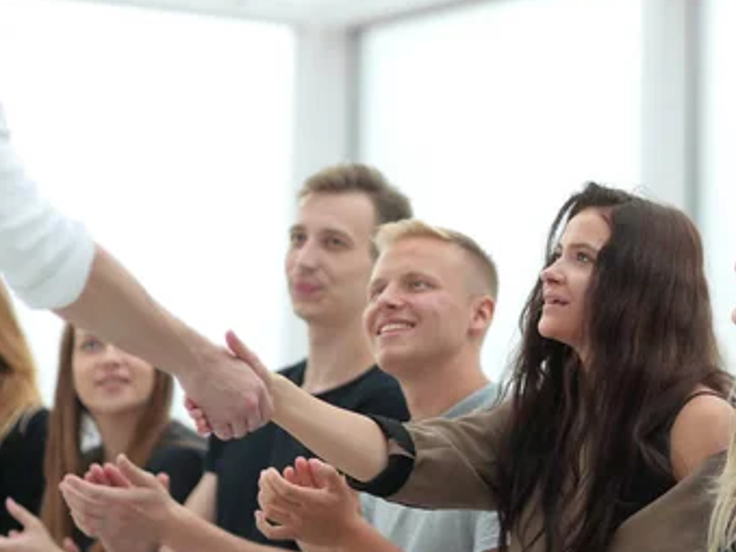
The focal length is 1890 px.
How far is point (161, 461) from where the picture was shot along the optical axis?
12.8ft

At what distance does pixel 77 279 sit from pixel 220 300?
3779 millimetres

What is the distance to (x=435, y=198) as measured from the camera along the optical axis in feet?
18.8

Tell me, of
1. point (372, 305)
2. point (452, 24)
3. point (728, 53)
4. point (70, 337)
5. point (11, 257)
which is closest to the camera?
point (11, 257)

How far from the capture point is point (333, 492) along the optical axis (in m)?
2.76

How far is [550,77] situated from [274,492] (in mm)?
2862

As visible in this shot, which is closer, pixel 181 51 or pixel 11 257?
pixel 11 257

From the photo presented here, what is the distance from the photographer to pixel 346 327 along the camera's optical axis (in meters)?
3.58

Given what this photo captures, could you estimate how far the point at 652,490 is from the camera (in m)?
2.67

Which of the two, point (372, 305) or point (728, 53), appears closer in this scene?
point (372, 305)

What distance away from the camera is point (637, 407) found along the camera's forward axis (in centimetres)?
270

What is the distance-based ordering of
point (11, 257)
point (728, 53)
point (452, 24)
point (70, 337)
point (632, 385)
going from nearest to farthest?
point (11, 257) < point (632, 385) < point (70, 337) < point (728, 53) < point (452, 24)

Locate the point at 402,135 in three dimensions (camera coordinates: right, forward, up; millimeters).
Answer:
(109, 5902, 438)

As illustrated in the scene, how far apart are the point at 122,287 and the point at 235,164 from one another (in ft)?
12.6

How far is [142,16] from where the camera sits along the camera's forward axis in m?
5.82

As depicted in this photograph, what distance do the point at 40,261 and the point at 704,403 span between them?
1.07 m

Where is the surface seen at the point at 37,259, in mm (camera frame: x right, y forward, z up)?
(-359, 2073, 18)

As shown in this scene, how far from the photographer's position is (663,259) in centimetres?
277

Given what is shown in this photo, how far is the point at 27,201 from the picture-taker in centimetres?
206

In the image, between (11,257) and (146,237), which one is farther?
(146,237)

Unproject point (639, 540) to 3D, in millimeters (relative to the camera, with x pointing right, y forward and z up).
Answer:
(378, 2612, -368)

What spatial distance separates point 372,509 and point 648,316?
82 cm

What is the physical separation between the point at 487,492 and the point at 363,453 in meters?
0.22
